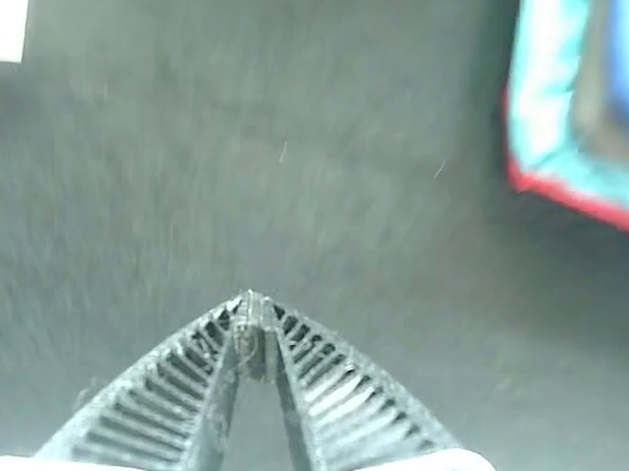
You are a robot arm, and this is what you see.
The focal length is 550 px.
distance camera the spot at pixel (382, 293)
Measure in mm. Roughly is fine.
223 mm.
What depth does the camera see the spot at pixel (383, 101) at? Measure in mm. Roughly is fine.
248 mm.
How far back from the lens is the spot at pixel (266, 239)? Measure in mm. Roughly is fine.
218 mm.
What distance is the spot at pixel (547, 74) from the camera at? Measure in mm. Roughly is fine.
229 mm.
between the spot at pixel (412, 469) and the spot at pixel (599, 216) which is further from camera
The spot at pixel (599, 216).
